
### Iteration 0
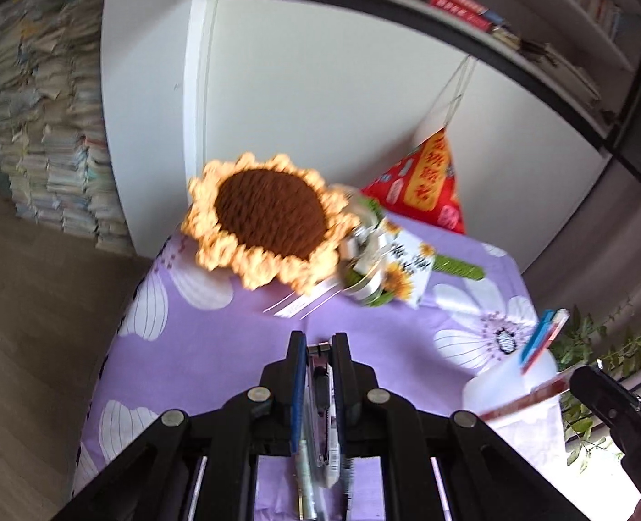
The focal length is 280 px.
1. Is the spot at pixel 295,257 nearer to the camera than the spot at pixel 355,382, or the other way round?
The spot at pixel 355,382.

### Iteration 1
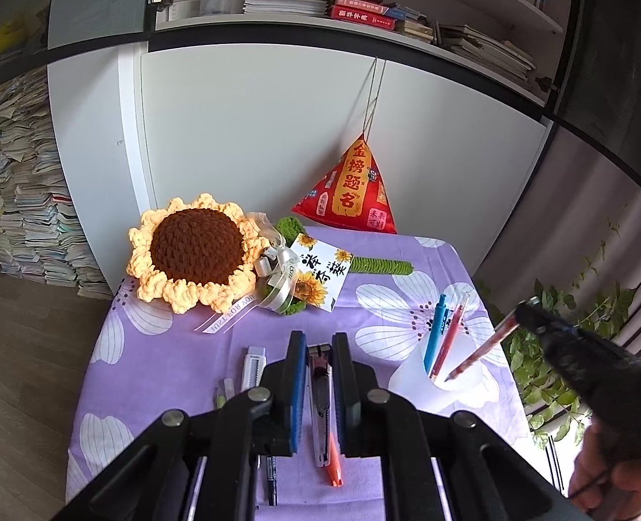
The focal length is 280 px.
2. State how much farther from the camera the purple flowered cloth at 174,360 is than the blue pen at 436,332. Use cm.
4.6cm.

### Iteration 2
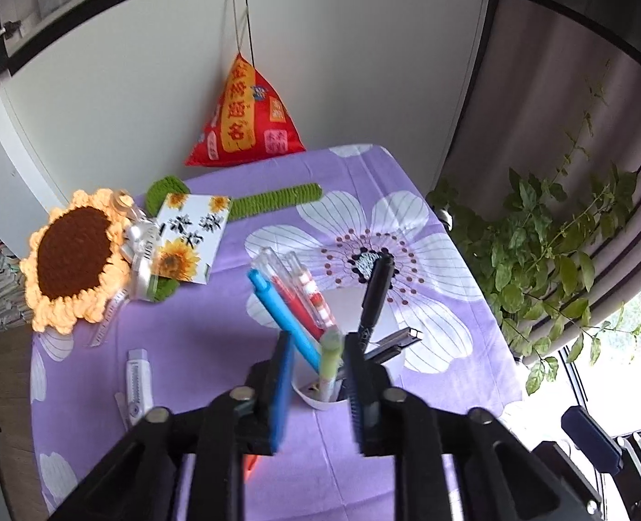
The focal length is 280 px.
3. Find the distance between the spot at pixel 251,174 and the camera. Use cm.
37.0cm.
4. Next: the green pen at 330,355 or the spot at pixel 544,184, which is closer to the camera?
The green pen at 330,355.
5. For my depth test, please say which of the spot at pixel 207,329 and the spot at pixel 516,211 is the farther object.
The spot at pixel 516,211.

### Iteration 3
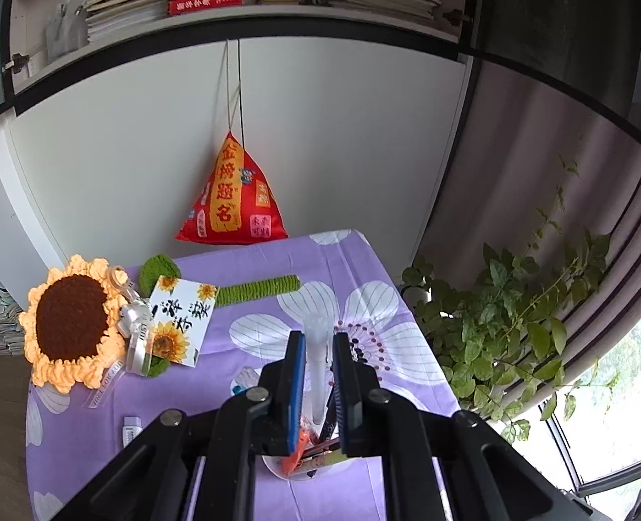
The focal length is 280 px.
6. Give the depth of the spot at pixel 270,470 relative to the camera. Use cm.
21.3cm.
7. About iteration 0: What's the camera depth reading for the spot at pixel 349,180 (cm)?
64.0cm.
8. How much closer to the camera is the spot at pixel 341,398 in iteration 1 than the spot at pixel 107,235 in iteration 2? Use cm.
17.9cm.
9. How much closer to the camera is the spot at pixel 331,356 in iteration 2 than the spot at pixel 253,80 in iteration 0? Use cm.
35.4cm.
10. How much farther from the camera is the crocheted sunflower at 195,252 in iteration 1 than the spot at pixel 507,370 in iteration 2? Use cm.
9.7cm.
